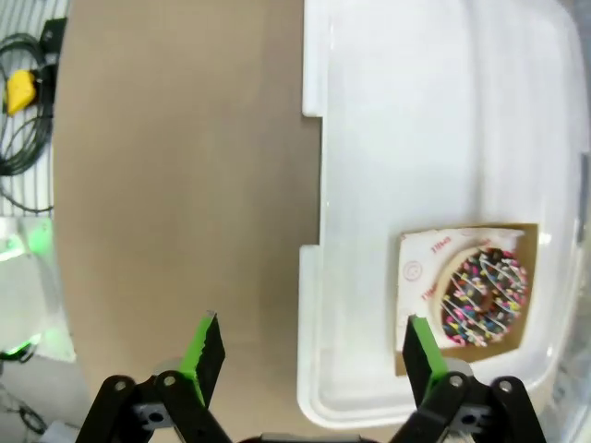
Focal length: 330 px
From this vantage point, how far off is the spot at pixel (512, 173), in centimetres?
It's 27 cm away.
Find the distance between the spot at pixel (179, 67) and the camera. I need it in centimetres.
25 cm or so.
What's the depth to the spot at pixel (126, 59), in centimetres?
25 cm or so.
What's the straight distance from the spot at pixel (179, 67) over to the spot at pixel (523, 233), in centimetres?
Roughly 34 cm.
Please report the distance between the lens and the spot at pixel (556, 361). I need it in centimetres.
Close to 31 cm.
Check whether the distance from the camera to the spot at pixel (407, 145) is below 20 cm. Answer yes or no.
no
